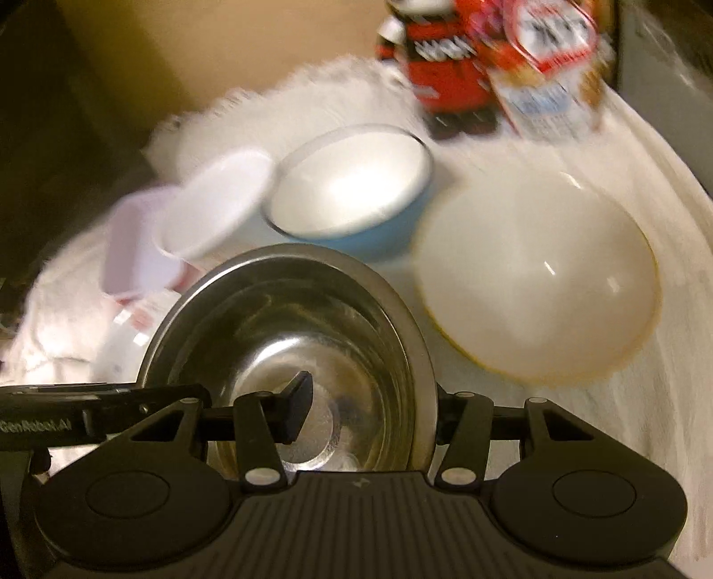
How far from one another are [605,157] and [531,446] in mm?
336

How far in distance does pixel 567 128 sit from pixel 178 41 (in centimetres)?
51.6

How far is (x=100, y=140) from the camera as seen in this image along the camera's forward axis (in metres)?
0.311

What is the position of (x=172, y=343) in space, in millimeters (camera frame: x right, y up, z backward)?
(-99, -22, -154)

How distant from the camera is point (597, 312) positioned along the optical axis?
0.185 metres

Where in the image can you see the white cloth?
(645, 401)

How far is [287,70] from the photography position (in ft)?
1.233

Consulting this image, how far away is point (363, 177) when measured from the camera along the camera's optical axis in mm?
302

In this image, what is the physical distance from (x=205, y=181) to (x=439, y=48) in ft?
0.939

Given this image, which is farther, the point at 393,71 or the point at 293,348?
the point at 393,71

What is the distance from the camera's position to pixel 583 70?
217 mm

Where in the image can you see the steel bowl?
(290, 311)

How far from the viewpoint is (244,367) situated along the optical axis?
0.169 metres

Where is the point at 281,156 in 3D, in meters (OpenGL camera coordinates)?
(-0.102, 0.181, -0.385)

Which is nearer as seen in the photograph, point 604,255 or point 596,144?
point 604,255

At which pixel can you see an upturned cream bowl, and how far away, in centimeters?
(534,276), 22.3 centimeters

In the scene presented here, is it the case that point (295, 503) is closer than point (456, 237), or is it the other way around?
point (295, 503)

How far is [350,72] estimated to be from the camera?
366mm

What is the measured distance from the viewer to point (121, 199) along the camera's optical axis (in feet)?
1.309

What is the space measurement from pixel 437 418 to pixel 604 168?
313 millimetres

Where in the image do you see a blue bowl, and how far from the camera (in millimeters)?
(351, 187), 311 millimeters
